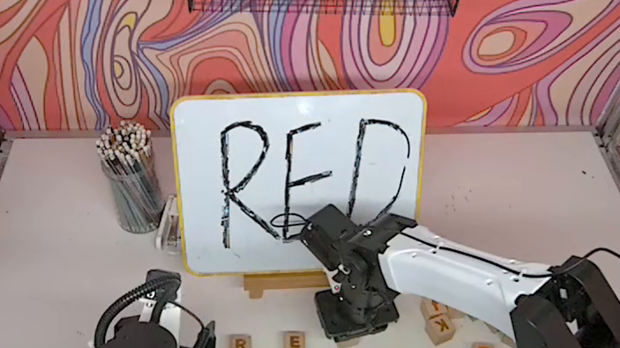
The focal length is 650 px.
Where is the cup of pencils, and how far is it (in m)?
(126, 152), 0.947 m
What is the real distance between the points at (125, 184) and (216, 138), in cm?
19.3
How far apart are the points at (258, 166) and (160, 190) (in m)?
0.233
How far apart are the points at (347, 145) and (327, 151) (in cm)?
3.0
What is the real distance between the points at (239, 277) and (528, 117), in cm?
67.7
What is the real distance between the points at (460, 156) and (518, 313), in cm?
75.4
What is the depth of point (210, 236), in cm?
94.7
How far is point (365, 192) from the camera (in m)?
0.923
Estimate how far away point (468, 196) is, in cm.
112.9
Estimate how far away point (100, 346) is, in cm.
58.2
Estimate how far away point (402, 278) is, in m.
0.669
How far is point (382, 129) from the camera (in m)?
0.889
